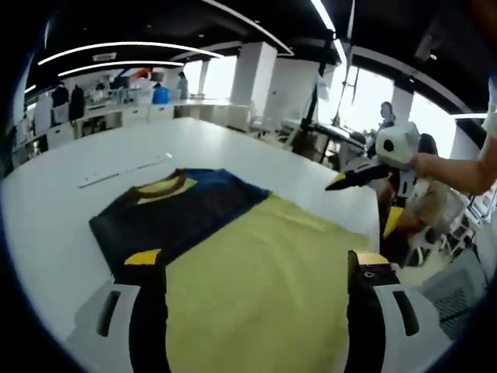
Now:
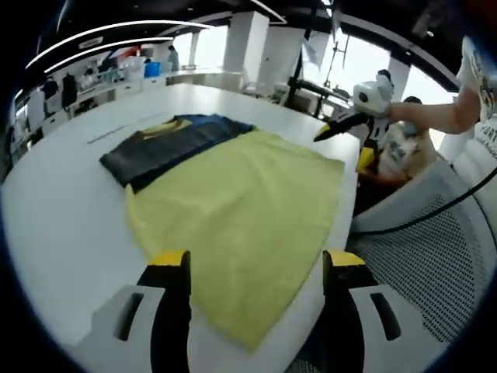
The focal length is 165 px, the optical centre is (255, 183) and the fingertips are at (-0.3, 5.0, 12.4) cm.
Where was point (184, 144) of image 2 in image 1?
[188, 222]
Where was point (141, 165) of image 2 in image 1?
[136, 246]
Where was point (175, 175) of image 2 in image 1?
[178, 272]
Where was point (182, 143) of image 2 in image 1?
[186, 219]
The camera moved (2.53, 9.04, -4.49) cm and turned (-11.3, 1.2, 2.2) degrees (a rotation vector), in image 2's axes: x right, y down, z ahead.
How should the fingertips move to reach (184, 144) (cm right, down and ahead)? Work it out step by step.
Same point in image 1: (188, 222)
Lens distortion: too large to triangulate
Depth by eye ~ 28.7 cm
Right of the camera ~ -13.5 cm
Down from the camera ~ -7.4 cm
Offset = (right, down, depth) - fingertips = (-13.5, -7.4, 28.7) - (-0.3, 5.0, 12.4) = (-13.2, -12.4, 16.3) cm
Would the fingertips close on that exact spot? no
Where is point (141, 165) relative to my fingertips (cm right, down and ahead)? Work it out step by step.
Same point in image 1: (136, 246)
Lens distortion: too large to triangulate
Depth by eye ~ 22.3 cm
Right of the camera ~ -18.7 cm
Down from the camera ~ -3.0 cm
Offset = (right, down, depth) - fingertips = (-18.7, -3.0, 22.3) - (-0.3, 5.0, 12.4) = (-18.4, -8.0, 9.9) cm
Would the fingertips close on that exact spot? no
